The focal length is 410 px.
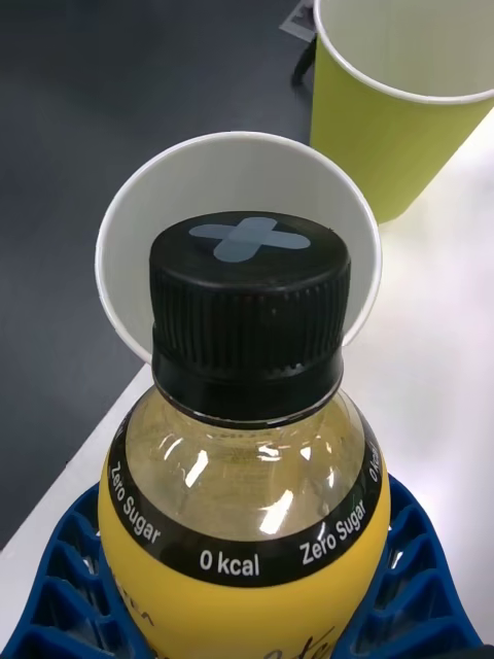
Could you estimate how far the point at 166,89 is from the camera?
683 millimetres

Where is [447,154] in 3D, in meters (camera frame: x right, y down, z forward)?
(0.213, -0.187, 0.424)

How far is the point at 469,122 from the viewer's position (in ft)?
1.203

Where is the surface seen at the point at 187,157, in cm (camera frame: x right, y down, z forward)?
(-4.7, -14.2, 32.7)

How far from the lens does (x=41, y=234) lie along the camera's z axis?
60.0 cm

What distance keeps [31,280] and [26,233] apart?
8.4cm

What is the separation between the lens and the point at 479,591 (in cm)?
42.2

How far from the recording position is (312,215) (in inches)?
14.37

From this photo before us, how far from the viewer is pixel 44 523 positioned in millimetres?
447

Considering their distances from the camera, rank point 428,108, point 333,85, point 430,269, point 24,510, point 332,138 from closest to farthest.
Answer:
point 428,108
point 333,85
point 332,138
point 24,510
point 430,269

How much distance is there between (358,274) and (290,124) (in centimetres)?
41.7

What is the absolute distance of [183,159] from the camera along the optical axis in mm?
327

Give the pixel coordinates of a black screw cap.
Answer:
[247,309]

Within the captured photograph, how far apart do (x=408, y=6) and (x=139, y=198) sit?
0.377 meters

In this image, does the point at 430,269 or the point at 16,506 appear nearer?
the point at 16,506

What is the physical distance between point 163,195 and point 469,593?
503 millimetres

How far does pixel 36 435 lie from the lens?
1.617 feet

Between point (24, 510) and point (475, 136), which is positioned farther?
point (475, 136)
